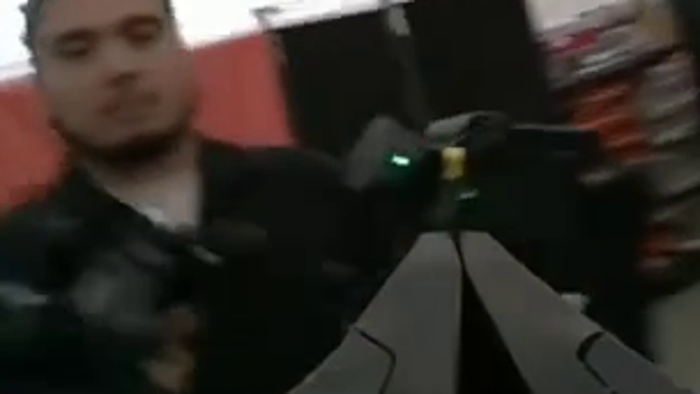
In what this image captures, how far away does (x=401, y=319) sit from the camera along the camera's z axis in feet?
0.25

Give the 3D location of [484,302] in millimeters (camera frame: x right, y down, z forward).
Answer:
(15, 11, 81)

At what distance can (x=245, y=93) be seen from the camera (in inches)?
95.92

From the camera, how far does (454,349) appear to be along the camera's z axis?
0.233ft

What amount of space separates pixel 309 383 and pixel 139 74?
717 millimetres

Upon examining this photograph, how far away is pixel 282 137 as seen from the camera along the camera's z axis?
2.43 meters

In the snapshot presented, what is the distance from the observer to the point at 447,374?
2.61 inches

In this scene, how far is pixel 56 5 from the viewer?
0.73 metres

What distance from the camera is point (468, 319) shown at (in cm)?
8.6

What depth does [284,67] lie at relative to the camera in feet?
7.97

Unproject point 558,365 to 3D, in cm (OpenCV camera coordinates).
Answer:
(1.9, 1.5, 6.7)

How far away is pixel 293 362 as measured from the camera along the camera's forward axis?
71.8 centimetres

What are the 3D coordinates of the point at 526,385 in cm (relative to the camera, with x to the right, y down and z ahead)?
(1.6, 1.7, 6.8)
